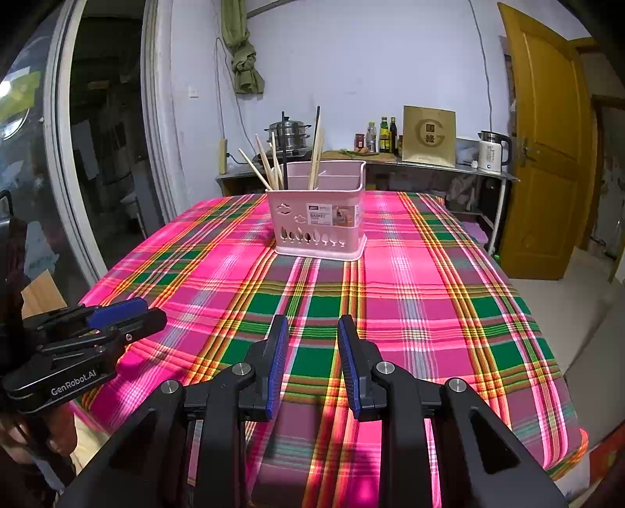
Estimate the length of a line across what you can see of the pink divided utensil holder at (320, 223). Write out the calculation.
Physical span ≈ 14.3 cm
Edge pixels: (270, 211), (362, 210)
Span in the image = √((362 - 270)² + (211 - 210)²) = 92 px
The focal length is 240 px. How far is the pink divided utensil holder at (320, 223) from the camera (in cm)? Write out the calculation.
Distance = focal length · physical span / span in the image = 240 · 14.3 / 92 = 37.3 cm
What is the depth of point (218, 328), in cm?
26.5
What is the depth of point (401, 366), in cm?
20.1
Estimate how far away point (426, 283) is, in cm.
30.0
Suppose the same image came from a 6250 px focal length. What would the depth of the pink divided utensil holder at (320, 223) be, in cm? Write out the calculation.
Distance = focal length · physical span / span in the image = 6250 · 14.3 / 92 = 971.5 cm
